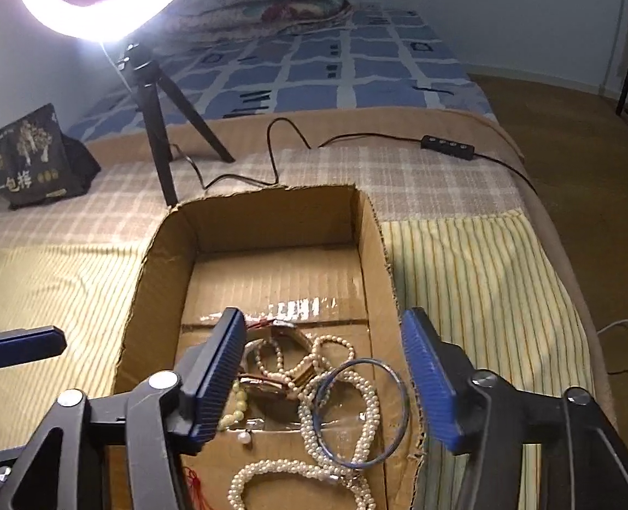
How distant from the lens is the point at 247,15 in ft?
2.745

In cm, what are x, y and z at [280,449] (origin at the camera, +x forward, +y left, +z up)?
(19.4, 2.3, -12.9)

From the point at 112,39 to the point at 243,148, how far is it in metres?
0.234

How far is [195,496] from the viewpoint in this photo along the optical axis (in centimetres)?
17.5

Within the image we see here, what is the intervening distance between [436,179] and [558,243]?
0.517 feet

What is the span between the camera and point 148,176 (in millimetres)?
430

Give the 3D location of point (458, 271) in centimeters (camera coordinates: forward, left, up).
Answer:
(26.8, -12.3, -1.5)

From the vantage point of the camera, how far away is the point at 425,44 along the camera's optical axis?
2.477 ft

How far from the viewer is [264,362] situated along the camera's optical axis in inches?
9.45

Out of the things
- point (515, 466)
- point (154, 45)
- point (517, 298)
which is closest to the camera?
point (515, 466)

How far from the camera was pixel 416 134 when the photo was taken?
0.418m

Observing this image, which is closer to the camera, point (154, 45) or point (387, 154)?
point (387, 154)

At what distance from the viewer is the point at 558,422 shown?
0.194ft

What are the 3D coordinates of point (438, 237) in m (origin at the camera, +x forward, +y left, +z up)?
(0.295, -0.114, 0.015)

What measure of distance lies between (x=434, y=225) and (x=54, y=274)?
43.7 centimetres

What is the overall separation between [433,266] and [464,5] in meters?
1.474

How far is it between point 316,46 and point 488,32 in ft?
3.282

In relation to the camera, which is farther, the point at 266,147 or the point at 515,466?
the point at 266,147

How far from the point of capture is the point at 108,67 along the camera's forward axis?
2.610 ft

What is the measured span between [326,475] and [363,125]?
419 millimetres

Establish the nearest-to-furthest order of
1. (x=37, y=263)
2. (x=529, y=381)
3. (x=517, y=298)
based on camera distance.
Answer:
(x=529, y=381) < (x=517, y=298) < (x=37, y=263)

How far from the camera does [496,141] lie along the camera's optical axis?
0.400m

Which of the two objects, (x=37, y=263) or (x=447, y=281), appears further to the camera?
(x=37, y=263)
